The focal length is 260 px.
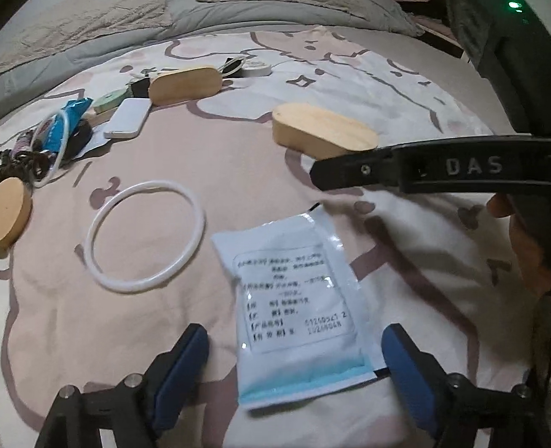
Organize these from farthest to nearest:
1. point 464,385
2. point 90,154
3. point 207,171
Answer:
point 90,154 > point 207,171 > point 464,385

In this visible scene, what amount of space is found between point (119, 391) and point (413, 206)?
0.632 feet

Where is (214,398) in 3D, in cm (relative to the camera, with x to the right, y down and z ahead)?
(-2.8, 7.2, 8.9)

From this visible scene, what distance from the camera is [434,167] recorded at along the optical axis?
75mm

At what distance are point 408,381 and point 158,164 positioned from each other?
208 millimetres

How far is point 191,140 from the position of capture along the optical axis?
0.677ft

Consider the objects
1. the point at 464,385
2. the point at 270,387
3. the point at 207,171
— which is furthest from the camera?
the point at 207,171

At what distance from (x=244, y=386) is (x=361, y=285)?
76 millimetres

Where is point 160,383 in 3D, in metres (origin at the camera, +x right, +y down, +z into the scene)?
(-0.038, 0.049, 0.065)

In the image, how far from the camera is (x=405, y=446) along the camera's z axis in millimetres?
71

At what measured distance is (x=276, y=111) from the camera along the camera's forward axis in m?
0.203

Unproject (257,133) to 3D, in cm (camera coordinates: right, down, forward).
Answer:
(-1.6, -7.8, 21.4)

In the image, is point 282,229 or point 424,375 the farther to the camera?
point 282,229

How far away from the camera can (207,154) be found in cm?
19.3

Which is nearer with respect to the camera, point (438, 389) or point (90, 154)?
point (438, 389)

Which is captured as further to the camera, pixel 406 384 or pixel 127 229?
pixel 127 229

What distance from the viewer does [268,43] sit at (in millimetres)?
447

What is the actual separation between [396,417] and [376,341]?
39mm

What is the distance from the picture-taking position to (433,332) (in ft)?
0.348

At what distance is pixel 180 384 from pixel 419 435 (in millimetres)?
108

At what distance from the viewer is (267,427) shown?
0.082 metres

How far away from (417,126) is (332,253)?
0.223 metres

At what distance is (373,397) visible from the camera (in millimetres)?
88
